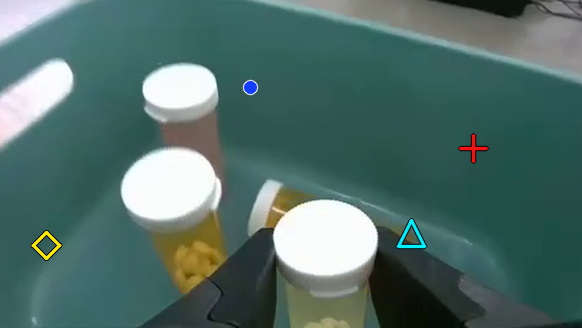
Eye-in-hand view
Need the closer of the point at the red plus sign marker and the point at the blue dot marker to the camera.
The point at the red plus sign marker

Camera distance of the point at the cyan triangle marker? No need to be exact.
About 17 cm

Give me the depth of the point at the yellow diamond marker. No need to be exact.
About 15 cm

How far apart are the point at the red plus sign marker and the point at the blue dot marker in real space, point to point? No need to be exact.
About 9 cm

